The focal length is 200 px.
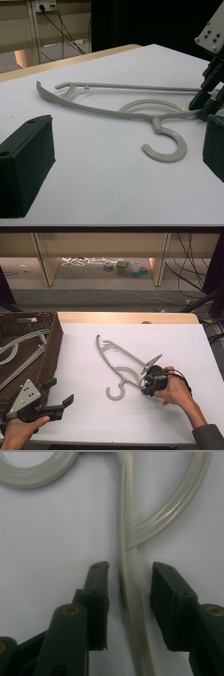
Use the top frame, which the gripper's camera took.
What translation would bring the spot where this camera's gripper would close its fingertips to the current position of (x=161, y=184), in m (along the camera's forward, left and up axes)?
(0.122, -0.047, -0.078)

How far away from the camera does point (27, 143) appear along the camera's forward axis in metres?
0.073

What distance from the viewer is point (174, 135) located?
29.5 centimetres

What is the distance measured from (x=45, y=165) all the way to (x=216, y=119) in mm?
80

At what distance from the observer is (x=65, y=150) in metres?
0.270

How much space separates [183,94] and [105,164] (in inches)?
9.57

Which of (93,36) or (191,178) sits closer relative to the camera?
(191,178)

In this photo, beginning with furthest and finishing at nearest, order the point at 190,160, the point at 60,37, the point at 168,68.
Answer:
the point at 60,37
the point at 168,68
the point at 190,160

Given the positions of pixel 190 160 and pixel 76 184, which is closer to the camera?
pixel 76 184

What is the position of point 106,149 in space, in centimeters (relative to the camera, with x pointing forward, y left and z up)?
(27.6, 0.8, -5.1)

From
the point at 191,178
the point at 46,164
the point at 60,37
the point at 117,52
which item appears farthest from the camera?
the point at 60,37

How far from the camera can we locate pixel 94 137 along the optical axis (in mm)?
295

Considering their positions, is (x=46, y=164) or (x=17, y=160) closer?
(x=17, y=160)

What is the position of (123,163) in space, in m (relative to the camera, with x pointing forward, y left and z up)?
(0.257, -0.015, -0.066)

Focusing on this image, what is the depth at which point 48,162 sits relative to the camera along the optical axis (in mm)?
92

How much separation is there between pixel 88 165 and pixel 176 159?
0.114 m

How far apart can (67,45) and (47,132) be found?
188.5 centimetres

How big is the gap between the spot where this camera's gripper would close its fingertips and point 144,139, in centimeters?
19.0

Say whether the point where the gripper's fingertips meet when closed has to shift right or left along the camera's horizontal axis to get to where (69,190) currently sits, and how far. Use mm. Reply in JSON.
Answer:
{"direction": "left", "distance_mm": 57}

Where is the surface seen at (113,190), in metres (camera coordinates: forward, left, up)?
(0.224, -0.002, -0.088)

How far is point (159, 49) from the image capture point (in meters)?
0.651

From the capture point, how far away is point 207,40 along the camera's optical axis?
29.4cm

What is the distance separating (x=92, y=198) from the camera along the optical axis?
21.5 cm

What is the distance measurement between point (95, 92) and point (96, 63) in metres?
0.152

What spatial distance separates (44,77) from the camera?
0.448 metres

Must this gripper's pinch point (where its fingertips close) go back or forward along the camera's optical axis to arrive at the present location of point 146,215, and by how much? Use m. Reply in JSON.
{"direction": "forward", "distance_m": 0.091}

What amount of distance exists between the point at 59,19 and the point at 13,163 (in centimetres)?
177.0
